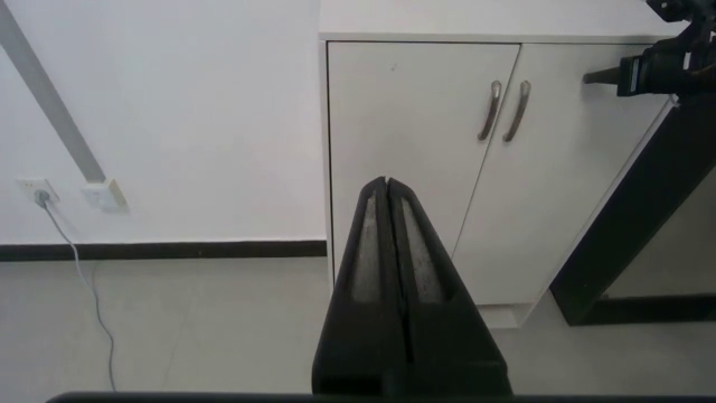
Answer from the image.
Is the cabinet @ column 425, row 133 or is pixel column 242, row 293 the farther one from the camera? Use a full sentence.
Of the two, the cabinet @ column 425, row 133 and pixel column 242, row 293, the farther is pixel column 242, row 293.

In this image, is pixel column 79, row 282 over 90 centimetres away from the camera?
Yes

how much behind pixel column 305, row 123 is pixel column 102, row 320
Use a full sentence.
Relative to pixel column 305, row 123, pixel column 102, row 320 is further back by 17.7 centimetres.

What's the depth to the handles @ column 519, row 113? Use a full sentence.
The picture puts the handles @ column 519, row 113 at a depth of 58.6 centimetres.

